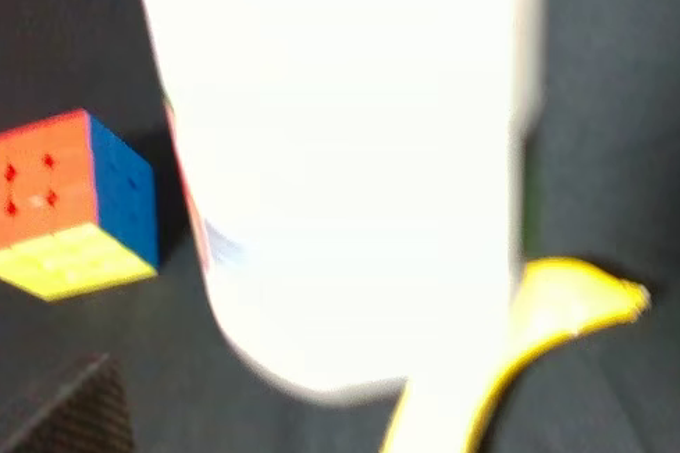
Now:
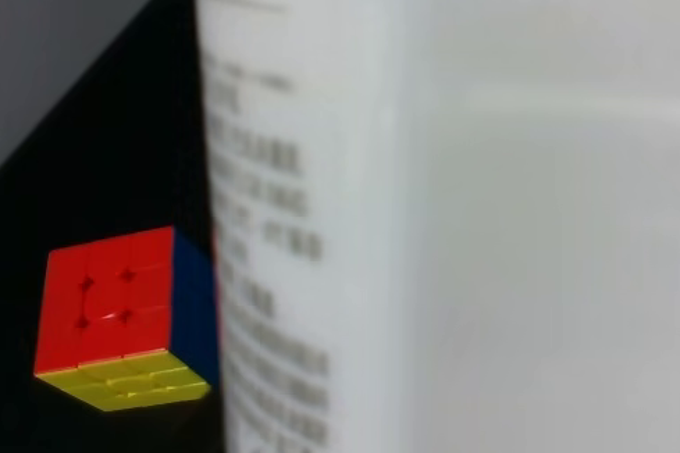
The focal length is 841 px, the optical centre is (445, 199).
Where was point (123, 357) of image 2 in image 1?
[53, 236]
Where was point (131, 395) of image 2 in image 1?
[69, 277]
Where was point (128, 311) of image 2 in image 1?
[53, 194]
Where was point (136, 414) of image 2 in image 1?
[77, 295]
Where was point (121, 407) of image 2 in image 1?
[62, 291]
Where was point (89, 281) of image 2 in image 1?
[12, 170]
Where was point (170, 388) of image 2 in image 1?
[106, 266]
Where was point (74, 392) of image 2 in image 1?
[15, 279]
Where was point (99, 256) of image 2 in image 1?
[18, 146]
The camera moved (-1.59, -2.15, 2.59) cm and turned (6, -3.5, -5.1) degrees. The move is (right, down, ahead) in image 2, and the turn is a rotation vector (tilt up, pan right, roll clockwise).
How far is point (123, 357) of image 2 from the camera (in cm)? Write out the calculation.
In image 1: (53, 236)
Lens distortion: small
Without the rotation = (53, 236) rotated by (-6, 3.5, 5.1) degrees = (106, 290)
Disparity in y = 290 - 357 = -67 px
Pixels from centre = 290 - 199 = 91 px
Depth = (focal length * move down - pixels from centre * move ahead) / disparity = (841 * (-2.15) - 91 * 2.59) / (-67) = (-1808.15 - 235.69) / (-67) = -2043.84 / (-67) = 30.5 cm
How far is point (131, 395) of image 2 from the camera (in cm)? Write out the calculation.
In image 1: (69, 277)
Lens distortion: small
Without the rotation = (69, 277) rotated by (-6, 3.5, 5.1) degrees = (115, 332)
Disparity in y = 332 - 395 = -63 px
Pixels from centre = 332 - 199 = 133 px
Depth = (focal length * move down - pixels from centre * move ahead) / disparity = (841 * (-2.15) - 133 * 2.59) / (-63) = (-1808.15 - 344.47) / (-63) = -2152.62 / (-63) = 34.2 cm
